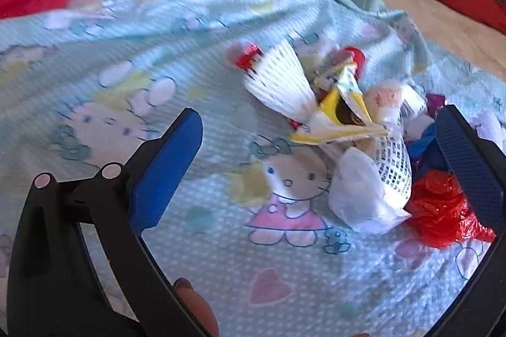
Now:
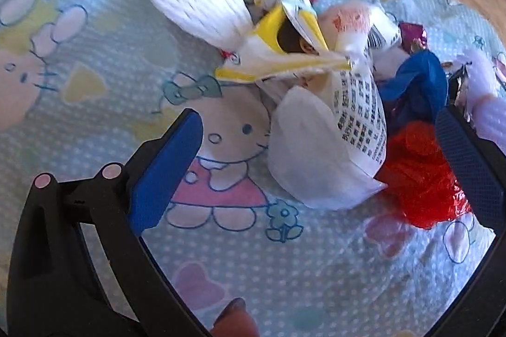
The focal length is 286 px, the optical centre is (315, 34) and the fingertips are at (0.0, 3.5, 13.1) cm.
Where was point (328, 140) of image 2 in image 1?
[371, 181]
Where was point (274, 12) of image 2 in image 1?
[332, 93]
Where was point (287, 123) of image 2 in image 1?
[344, 171]
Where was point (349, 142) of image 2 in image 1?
[385, 182]
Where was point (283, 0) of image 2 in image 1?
[338, 84]
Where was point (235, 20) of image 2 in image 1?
[304, 99]
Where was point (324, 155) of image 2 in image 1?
[368, 192]
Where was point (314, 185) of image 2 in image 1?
[360, 213]
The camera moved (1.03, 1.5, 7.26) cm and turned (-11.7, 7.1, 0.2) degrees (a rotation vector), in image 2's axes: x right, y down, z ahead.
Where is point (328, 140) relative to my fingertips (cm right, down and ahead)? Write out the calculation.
In image 1: (371, 181)
Lens distortion: too large to triangulate
Depth ≈ 12.0 cm
Right of the camera ≈ 0.6 cm
Down from the camera ≈ 4.7 cm
From the fingertips = (right, down, depth) − fingertips = (0.6, 4.7, 12.0) − (0.0, 3.5, 13.1) = (0.6, 1.2, -1.1) cm
Between the fingers? yes
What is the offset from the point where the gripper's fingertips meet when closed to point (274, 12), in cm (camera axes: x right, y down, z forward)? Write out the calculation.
In image 1: (332, 93)
Lens distortion: small
Corrected for the turn = (332, 93) rotated by (11.7, -7.1, -0.2) degrees = (297, 34)
Disparity in x = 297 − 274 = 23 px
Pixels from centre = 297 − 315 = -18 px
Depth = (focal length × move right − pixels from centre × move ahead) / disparity = (286 × 1.03 − (-18) × 7.26) / 23 = (294.58 − (-130.68)) / 23 = 425.26 / 23 = 18.5 cm
Right of the camera = (x − centre x) × depth / focal length = (274 − 315) × 18.5 / 286 = -2.7 cm
Down from the camera = (y − centre y) × depth / focal length = (12 − 34) × 18.5 / 286 = -1.4 cm
From the fingertips = (right, down, depth) − fingertips = (-2.7, -1.4, 18.5) − (0.0, 3.5, 13.1) = (-2.7, -4.9, 5.4) cm
Between the fingers? no
